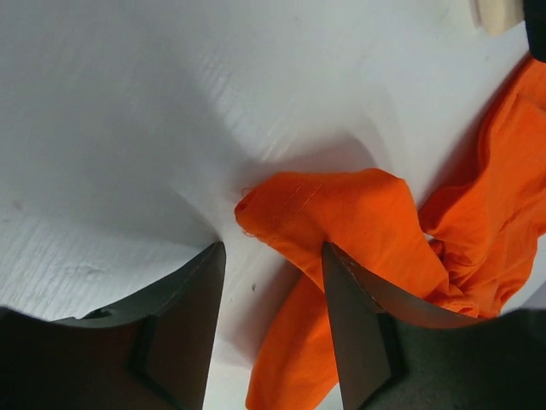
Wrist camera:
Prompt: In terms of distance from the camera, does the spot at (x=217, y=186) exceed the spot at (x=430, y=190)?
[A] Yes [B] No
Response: [B]

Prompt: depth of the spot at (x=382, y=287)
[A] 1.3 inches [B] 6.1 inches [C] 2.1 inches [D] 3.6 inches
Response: [D]

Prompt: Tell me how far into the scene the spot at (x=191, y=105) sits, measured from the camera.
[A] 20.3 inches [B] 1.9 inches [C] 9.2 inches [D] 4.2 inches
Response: [D]

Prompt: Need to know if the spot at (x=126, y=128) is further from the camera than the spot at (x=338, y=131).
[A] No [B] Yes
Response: [A]

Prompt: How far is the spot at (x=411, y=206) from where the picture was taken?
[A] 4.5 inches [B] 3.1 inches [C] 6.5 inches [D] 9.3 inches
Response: [C]

